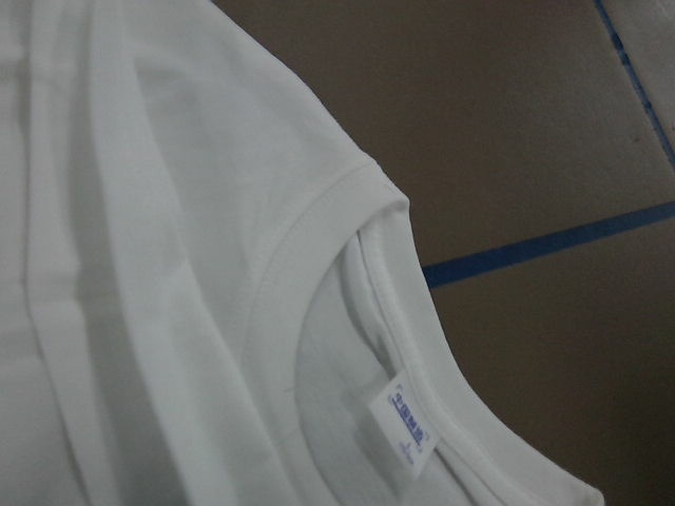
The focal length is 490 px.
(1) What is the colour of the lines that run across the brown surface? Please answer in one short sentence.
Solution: The lines on the brown surface are blue.
(2) Work out how far point x=197, y=237 is from the camera's viewpoint. A rough figure will do. Reply in plain English.
Solution: Roughly 17 cm from the viewpoint.
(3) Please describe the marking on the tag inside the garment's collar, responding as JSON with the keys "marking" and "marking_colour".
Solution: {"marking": "printed characters", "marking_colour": "bluish purple"}
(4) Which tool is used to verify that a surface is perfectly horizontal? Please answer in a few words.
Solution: A spirit level.
(5) Find the distance between point x=118, y=208 and the camera. A rough figure will do. Reply in plain English.
Solution: 16 cm, roughly.
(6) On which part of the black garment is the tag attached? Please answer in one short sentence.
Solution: The garment is white rather than black, and its tag is attached inside the neckline.
